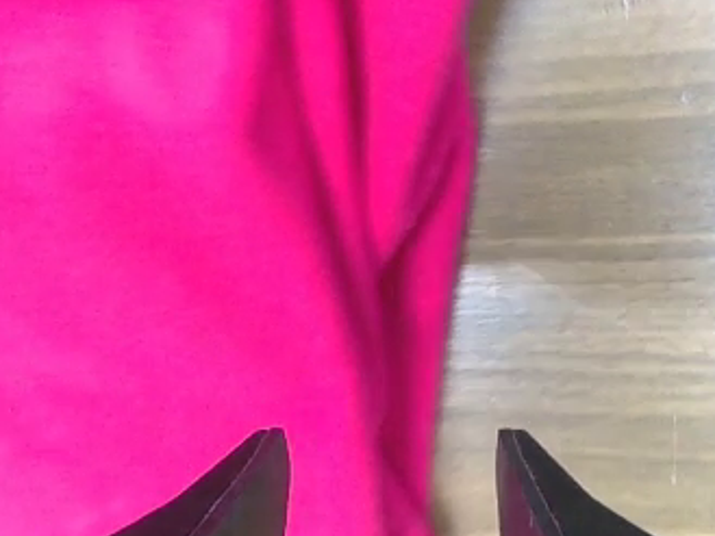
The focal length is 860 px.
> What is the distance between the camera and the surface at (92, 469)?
The camera is separated from the surface at (92, 469) by 20.1 cm.
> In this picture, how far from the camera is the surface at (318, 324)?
The range from the camera to the surface at (318, 324) is 17.0 cm.
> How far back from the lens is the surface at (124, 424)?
The depth of the surface at (124, 424) is 19.5 cm.
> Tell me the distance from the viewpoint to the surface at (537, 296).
Relative to the camera, the surface at (537, 296) sits at a depth of 18.0 cm.
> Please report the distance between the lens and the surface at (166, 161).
Along the camera's viewing axis, the surface at (166, 161) is 16.1 cm out.
